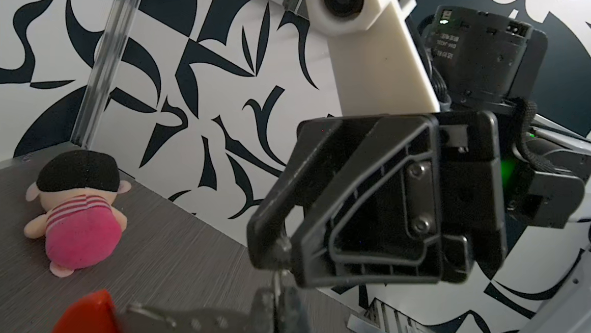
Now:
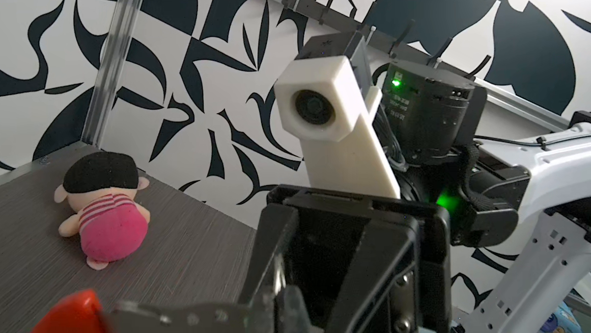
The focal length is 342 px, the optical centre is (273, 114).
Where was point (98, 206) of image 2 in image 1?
[69, 207]
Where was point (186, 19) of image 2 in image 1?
[184, 19]
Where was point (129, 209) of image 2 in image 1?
[102, 212]
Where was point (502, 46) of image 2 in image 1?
hidden
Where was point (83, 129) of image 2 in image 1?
[72, 129]
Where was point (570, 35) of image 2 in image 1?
out of view
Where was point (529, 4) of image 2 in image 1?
[550, 15]
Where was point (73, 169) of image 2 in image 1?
[49, 166]
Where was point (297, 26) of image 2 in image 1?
[299, 31]
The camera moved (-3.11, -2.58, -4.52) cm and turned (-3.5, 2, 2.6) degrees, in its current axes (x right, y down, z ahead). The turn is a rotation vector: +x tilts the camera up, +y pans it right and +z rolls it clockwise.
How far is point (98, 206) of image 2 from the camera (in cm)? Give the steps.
Same point in image 1: (69, 207)
Lens distortion: small, but non-square pixels can throw off triangulation
Depth by eye ≈ 51.8 cm
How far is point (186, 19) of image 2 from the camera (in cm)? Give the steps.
Same point in image 1: (184, 19)
Lens distortion: small, but non-square pixels can throw off triangulation
Depth by eye ≈ 74.2 cm
